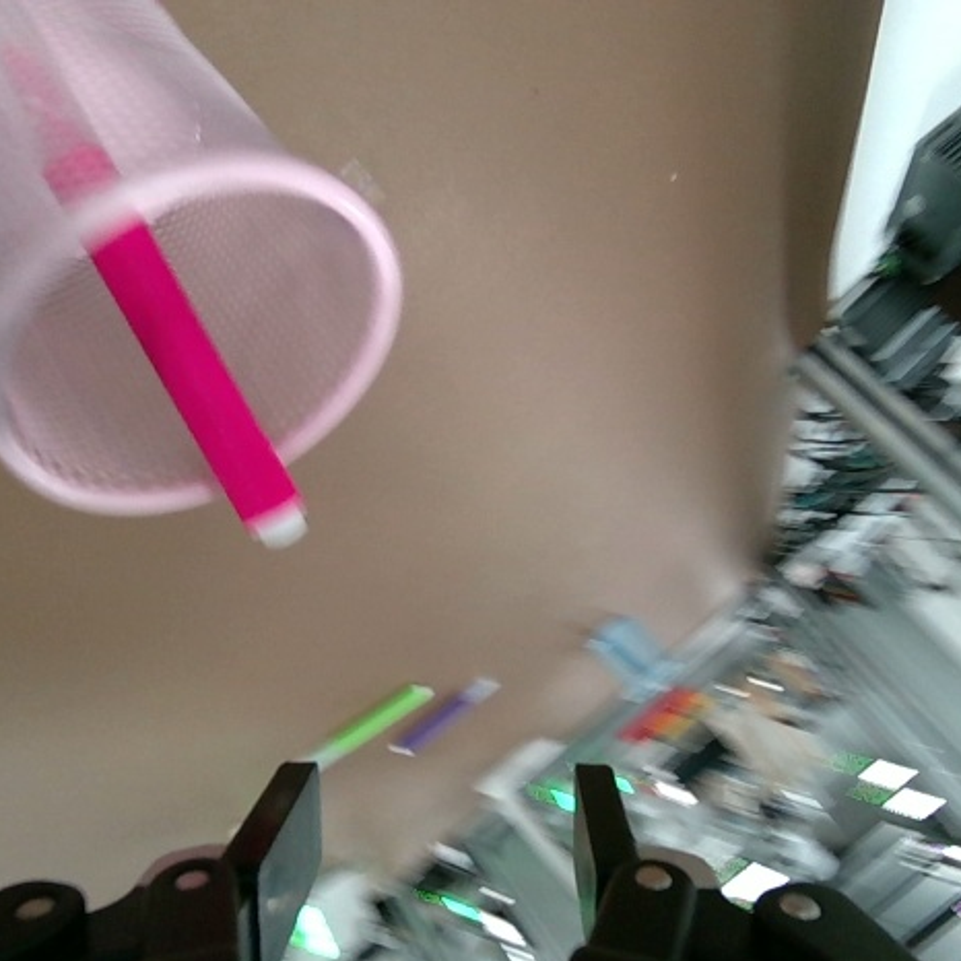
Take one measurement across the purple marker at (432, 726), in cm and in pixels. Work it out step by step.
True size ≈ 14.0 cm
Edges: (398, 753), (491, 681)
Apparent size = sqrt((491 - 398)^2 + (753 - 681)^2) = 118 px
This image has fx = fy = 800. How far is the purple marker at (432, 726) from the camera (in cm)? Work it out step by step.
Distance from the camera = focal length * true size / apparent size = 800 * 14.0 / 118 = 94.9 cm
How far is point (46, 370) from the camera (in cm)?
18.5
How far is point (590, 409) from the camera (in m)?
0.56
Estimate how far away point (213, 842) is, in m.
0.76
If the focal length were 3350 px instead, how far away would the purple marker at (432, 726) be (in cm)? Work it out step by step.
Distance from the camera = focal length * true size / apparent size = 3350 * 14.0 / 118 = 397.5 cm
